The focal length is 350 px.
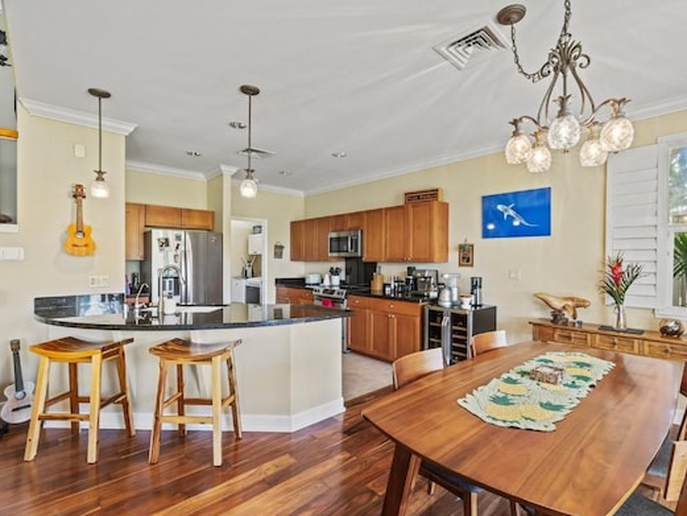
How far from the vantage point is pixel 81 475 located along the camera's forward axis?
220 centimetres

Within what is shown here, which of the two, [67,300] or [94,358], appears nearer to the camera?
[94,358]

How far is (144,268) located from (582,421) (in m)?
5.11

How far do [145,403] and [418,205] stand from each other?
3516mm

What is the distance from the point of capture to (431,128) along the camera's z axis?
3.50m

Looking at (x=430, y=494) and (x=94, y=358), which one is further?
(x=94, y=358)

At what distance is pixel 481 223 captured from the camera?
4.09m

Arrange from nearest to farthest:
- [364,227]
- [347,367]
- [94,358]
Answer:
1. [94,358]
2. [347,367]
3. [364,227]

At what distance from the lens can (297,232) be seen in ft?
21.3

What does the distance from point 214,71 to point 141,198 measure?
3261 mm

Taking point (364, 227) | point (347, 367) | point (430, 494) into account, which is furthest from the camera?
point (364, 227)

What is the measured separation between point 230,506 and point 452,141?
3739mm

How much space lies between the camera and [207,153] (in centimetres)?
451

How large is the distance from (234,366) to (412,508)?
1503 mm

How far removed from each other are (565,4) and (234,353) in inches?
118

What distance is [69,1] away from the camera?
1.88 metres

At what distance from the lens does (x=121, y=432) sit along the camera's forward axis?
275 cm

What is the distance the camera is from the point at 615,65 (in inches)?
89.0

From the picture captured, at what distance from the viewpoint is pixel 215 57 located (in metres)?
2.35

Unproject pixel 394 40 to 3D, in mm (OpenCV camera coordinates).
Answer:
(313, -1304, 2104)

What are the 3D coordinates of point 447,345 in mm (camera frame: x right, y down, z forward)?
(1168, 968, 3860)

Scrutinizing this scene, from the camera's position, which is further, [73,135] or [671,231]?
[73,135]

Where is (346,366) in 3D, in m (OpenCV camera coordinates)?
(0.04, 1.34, 4.37)
